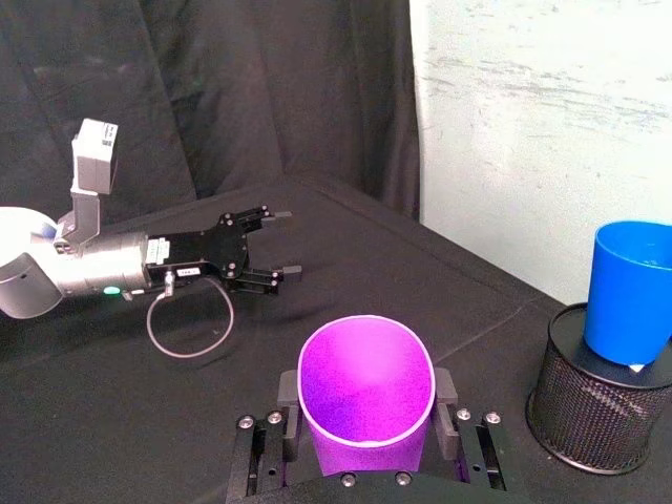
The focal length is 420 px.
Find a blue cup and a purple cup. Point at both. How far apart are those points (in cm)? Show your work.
Blue cup: pixel (628, 315), depth: about 25.2 cm
Purple cup: pixel (368, 385), depth: about 17.9 cm
Offset in the image plane: about 16.7 cm
Depth offset = 25.2 - 17.9 = 7.3 cm
Straight-line distance = sqrt(offset in the image plane^2 + depth offset^2) = sqrt(16.7^2 + 7.3^2) = 18.2 cm
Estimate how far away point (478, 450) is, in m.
0.128
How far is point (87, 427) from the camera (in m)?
0.384
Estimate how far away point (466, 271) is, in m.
0.547
